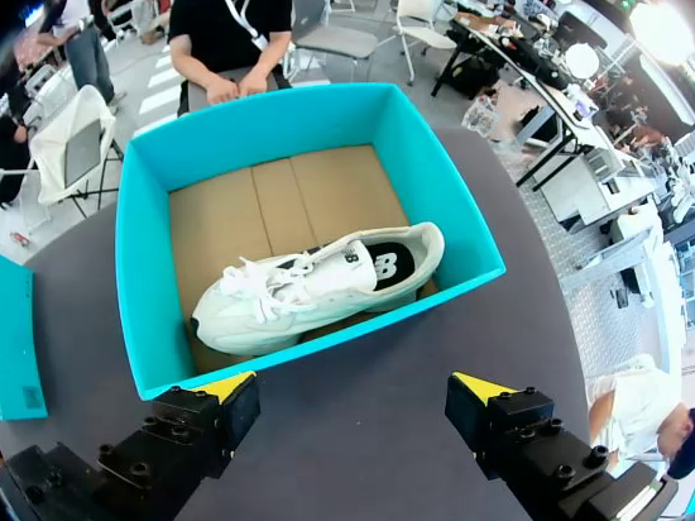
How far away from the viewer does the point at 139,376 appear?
15.6cm

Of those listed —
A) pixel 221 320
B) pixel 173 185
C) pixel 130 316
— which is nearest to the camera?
pixel 130 316

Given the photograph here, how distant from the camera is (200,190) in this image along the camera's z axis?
36.0cm

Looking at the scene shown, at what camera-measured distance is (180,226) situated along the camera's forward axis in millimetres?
336

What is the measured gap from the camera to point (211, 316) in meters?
0.249

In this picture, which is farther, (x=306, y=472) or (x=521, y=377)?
(x=521, y=377)

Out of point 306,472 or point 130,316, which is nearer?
point 130,316

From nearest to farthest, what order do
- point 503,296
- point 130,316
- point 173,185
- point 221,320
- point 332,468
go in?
1. point 130,316
2. point 221,320
3. point 332,468
4. point 173,185
5. point 503,296

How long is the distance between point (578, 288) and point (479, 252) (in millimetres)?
1995

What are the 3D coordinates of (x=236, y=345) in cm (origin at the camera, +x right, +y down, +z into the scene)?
(-11.7, 8.8, 25.3)

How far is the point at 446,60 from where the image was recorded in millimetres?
2187

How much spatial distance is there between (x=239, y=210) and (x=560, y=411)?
27.29 inches

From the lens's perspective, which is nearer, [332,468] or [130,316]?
[130,316]

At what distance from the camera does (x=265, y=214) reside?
0.366 meters

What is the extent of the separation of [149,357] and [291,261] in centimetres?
17.5

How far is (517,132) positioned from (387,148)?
239.9 centimetres

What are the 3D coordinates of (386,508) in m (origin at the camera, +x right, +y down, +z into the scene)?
(0.053, 0.353, 0.253)

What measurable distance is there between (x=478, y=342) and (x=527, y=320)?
0.127 m

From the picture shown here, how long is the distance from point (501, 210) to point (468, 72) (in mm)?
2159

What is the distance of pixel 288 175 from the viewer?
0.393 meters

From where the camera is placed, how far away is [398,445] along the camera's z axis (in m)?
0.292

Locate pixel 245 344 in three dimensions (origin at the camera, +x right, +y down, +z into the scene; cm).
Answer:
(-10.7, 8.6, 25.3)

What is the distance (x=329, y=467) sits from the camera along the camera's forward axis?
0.883 ft
